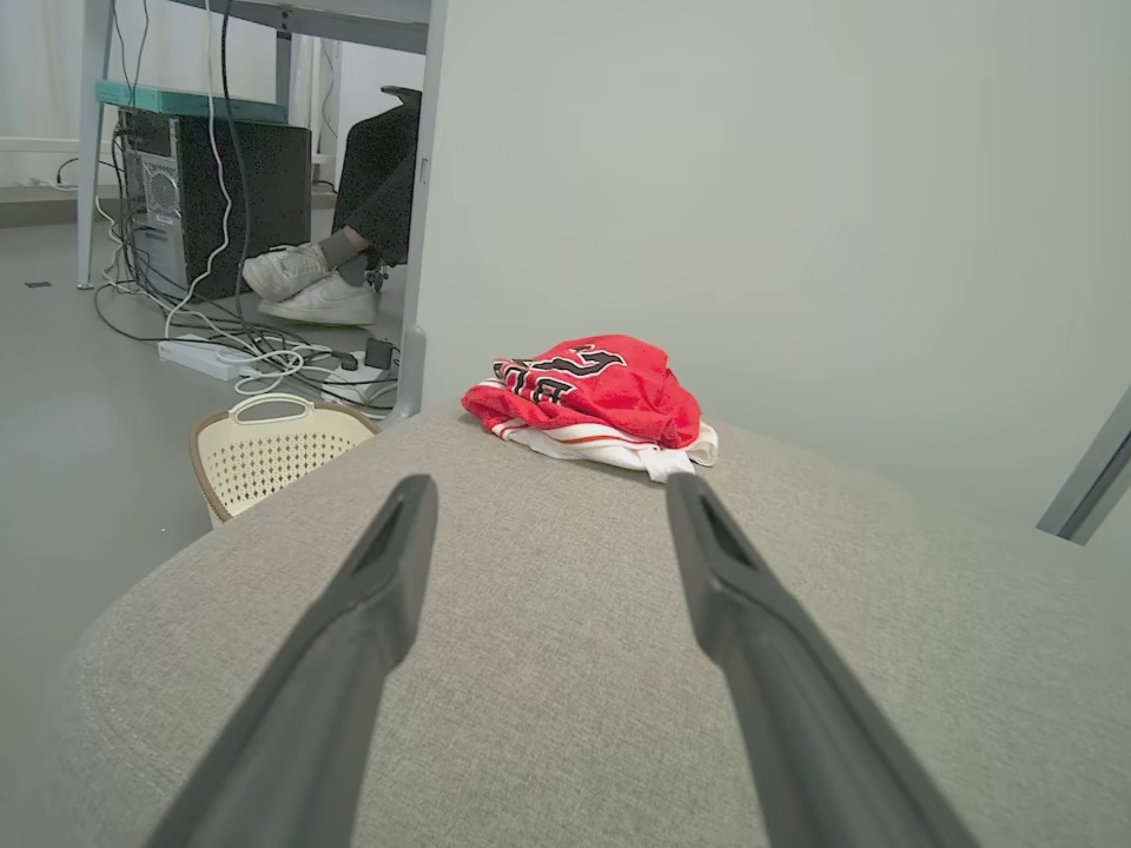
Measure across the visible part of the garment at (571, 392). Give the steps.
Actual span ~ 17.1 cm
Opposite edges: (493, 374), (703, 423)
Span in pixels = sqrt((703 - 493)**2 + (423 - 374)**2) = 216 px
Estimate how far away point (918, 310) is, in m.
0.705
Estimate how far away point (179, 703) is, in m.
0.222
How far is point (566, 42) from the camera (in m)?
0.757
